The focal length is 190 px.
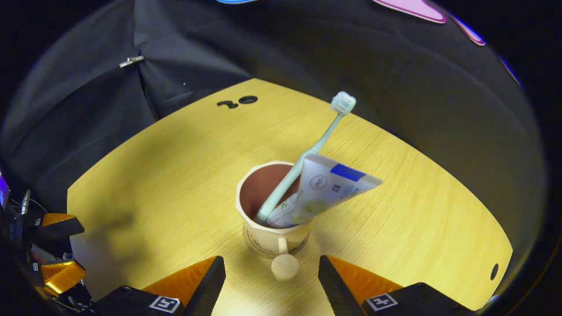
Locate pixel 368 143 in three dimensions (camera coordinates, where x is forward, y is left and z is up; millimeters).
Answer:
(381, -194, 40)

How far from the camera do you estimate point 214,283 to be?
0.093 m

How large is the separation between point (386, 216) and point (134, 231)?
0.437m

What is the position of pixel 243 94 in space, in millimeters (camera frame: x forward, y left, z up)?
(550, 115, 231)

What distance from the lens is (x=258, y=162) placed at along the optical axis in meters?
0.340

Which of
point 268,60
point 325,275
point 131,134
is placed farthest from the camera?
point 131,134

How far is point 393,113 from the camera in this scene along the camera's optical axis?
0.337 meters

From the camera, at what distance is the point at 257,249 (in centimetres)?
22.1

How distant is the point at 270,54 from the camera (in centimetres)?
44.1

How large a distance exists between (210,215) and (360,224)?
23.4 centimetres

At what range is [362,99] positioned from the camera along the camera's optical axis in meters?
0.373

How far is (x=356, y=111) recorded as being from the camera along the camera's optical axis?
1.388 ft

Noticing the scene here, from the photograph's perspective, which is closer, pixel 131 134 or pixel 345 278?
pixel 345 278

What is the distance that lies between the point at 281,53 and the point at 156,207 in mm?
488

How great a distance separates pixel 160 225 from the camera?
0.241 meters

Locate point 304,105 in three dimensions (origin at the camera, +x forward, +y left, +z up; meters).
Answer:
(0.489, -0.065, 0.164)

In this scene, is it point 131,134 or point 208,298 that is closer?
point 208,298

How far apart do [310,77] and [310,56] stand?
0.076 meters

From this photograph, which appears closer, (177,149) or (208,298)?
(208,298)

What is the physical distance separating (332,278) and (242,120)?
0.417 meters

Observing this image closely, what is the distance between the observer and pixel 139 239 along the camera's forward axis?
217mm

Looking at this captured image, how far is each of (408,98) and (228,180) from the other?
1.248ft

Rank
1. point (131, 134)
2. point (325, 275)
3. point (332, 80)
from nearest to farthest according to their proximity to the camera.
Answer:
point (325, 275) < point (332, 80) < point (131, 134)
